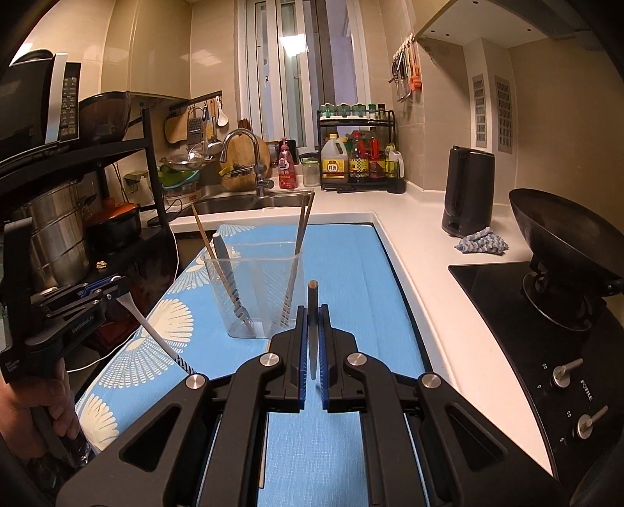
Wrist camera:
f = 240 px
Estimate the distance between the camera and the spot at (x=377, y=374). Around 3 in
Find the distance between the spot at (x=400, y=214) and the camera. Around 30 in
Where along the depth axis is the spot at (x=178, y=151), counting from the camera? Around 49 in
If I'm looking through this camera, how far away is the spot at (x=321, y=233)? Around 29 in
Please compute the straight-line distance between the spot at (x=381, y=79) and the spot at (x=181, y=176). Around 48 in
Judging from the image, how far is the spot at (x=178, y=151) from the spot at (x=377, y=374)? Around 64 in
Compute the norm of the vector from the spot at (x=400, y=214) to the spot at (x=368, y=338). Around 20 in
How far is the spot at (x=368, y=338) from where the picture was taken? Around 14 in
